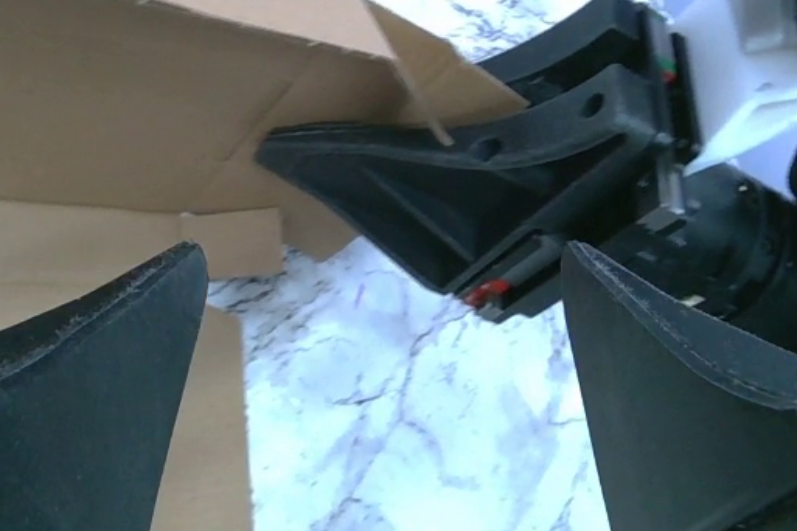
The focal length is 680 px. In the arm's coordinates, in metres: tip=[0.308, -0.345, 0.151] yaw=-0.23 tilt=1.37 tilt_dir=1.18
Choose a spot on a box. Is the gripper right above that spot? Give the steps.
Box: at (34, 64)
Going straight down, the gripper lands at: (156, 347)
Gap right in the picture ≈ -0.070 m
Gap up in the picture ≈ 0.048 m
Picture right, in the arm's axes = (cos(yaw), sin(yaw)) = (cos(-0.23), sin(-0.23)) = (0.974, -0.228)
Picture up, in the arm's axes = (-sin(yaw), cos(yaw)) = (0.228, 0.974)
Move = gap right × picture right + gap up × picture up = -0.070 × (0.974, -0.228) + 0.048 × (0.228, 0.974) = (-0.057, 0.063) m
New position = tip + move = (0.308, -0.345) + (-0.057, 0.063) = (0.251, -0.282) m
Distance to move = √((-0.057)² + 0.063²) = 0.085 m
Lined up (within 0.02 m)? 0.085 ≥ 0.02, so no
